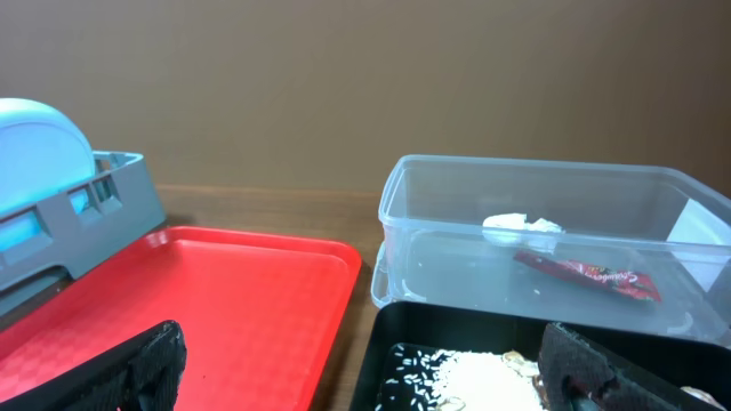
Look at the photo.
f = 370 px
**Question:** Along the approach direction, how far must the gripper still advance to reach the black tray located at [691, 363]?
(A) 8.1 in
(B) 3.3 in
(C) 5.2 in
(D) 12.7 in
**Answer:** C

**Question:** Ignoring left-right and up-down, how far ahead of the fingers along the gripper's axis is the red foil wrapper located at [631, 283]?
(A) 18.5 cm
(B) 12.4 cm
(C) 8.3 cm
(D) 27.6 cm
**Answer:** A

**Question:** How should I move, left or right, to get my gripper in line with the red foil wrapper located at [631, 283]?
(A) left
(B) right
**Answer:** B

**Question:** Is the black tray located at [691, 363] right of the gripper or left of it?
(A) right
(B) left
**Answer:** A

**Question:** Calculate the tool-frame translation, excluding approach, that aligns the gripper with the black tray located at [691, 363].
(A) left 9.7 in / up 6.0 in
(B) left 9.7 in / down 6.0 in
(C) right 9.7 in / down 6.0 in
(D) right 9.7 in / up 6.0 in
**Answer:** C

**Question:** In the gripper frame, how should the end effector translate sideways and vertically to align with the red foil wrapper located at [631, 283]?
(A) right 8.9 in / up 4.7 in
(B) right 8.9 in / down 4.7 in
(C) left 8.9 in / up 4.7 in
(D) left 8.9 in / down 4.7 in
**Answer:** B

